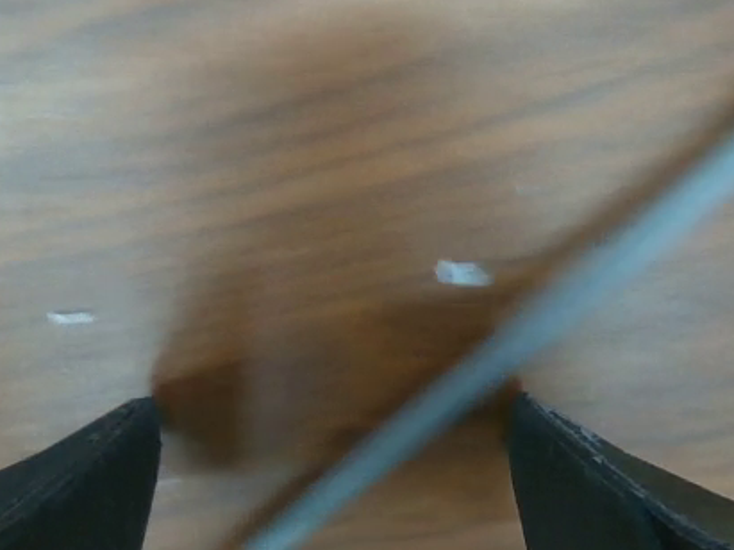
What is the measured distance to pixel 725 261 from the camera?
142 mm

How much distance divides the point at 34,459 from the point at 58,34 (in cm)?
7.8

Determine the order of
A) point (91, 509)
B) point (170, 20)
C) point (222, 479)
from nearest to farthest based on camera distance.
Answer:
point (91, 509), point (170, 20), point (222, 479)

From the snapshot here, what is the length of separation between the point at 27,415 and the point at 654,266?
0.136 m

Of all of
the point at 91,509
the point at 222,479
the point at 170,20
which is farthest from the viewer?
the point at 222,479

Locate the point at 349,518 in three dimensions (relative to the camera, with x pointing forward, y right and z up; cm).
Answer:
(15.7, -0.4, -5.6)

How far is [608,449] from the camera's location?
11.5 cm

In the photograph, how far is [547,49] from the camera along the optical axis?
13.2 centimetres

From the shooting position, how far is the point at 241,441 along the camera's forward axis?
0.499 ft

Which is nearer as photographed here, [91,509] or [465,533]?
[91,509]

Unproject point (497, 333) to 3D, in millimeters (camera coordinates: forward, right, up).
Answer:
(146, 27, -12)

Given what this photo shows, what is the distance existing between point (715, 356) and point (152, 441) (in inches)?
4.60

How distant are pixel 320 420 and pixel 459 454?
32 millimetres

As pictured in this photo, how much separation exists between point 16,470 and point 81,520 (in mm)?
12

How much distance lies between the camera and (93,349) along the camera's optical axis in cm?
14.6

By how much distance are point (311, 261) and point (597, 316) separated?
0.059 m

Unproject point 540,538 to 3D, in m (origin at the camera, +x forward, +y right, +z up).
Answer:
(0.123, 0.031, -0.047)

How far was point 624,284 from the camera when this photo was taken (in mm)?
143

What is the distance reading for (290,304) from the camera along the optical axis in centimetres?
14.4

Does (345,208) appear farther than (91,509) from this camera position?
Yes

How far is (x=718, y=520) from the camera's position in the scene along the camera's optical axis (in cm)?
8.5

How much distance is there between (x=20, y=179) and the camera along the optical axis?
5.39 inches
